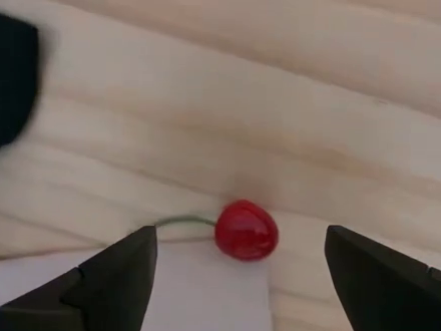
Along the gripper's pointing direction, the red cherry located at (246, 230) lies ahead of the fingertips by 0.021 meters.
